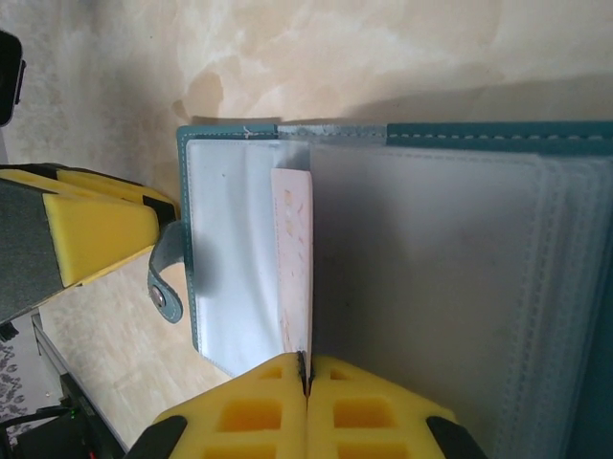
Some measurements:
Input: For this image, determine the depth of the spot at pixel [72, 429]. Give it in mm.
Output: 402 mm.
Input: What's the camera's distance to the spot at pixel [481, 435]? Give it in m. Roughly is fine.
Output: 0.09 m.
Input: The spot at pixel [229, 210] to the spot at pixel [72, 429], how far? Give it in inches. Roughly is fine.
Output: 16 in.
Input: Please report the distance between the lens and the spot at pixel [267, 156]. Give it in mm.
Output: 123 mm.
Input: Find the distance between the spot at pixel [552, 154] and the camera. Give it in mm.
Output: 68 mm.
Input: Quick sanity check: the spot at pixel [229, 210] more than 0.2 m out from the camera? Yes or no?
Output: No.
